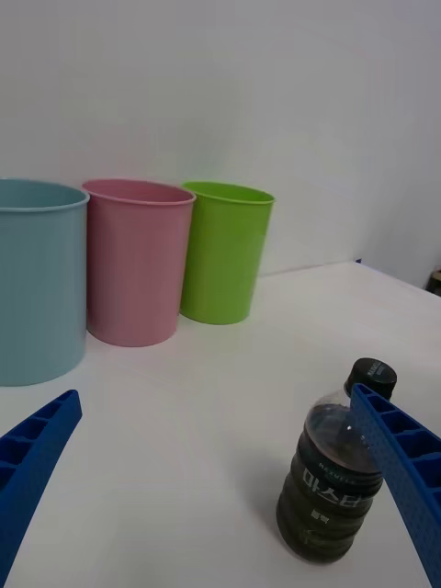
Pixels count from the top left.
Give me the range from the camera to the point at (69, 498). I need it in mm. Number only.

325

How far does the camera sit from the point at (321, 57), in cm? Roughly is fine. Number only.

70

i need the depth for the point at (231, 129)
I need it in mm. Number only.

655

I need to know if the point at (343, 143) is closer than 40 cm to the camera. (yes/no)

no

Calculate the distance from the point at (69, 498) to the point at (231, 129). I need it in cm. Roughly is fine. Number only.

61

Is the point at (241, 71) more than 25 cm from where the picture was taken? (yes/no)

yes

